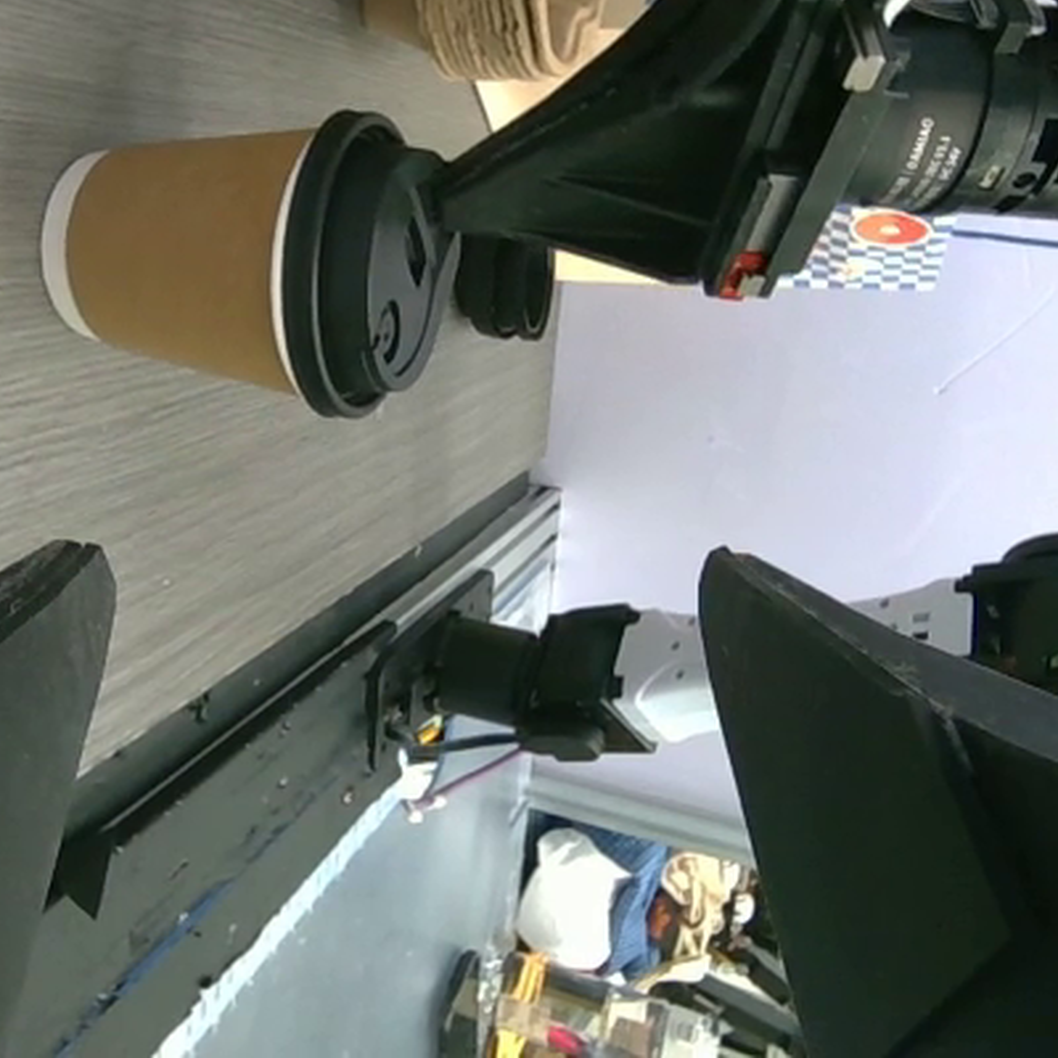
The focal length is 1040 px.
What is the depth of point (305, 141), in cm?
27.3
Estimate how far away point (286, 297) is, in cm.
26.4
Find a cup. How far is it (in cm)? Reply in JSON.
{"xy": [284, 263], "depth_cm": 26.3}
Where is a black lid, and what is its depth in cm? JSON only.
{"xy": [366, 252], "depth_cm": 27.2}
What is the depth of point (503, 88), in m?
0.620
